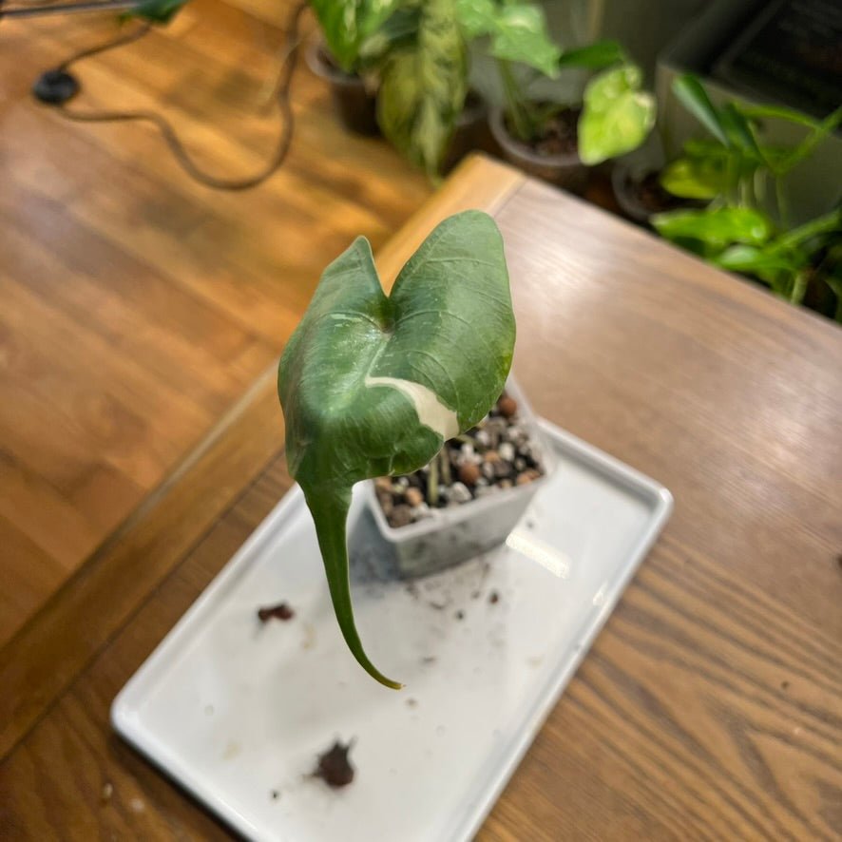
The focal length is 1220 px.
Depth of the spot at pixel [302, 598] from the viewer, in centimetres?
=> ~45.8cm
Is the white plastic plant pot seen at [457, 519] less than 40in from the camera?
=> yes
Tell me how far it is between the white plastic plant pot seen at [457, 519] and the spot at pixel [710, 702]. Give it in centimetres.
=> ~11.5cm
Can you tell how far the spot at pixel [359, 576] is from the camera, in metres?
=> ~0.460m
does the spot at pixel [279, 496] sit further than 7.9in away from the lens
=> yes
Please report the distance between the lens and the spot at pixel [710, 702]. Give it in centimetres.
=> ~43.9cm
